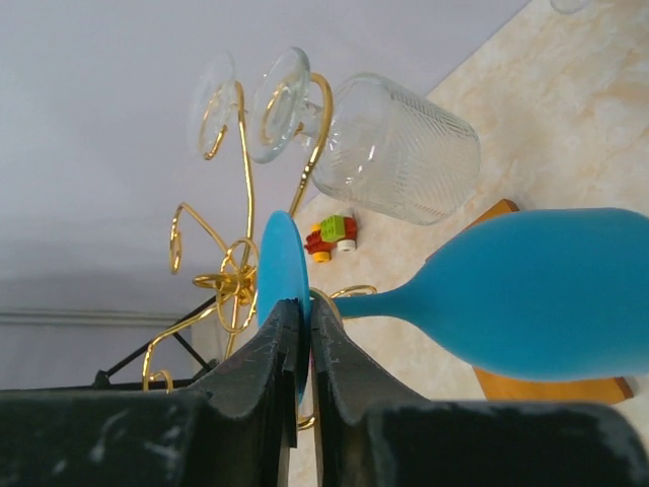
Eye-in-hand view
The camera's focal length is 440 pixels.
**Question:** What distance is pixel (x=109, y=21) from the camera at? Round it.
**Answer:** That's 17 in.

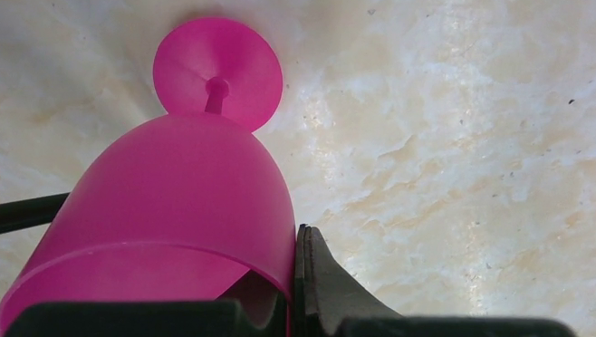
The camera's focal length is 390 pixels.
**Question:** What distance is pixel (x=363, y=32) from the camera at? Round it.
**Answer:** That's 9 in.

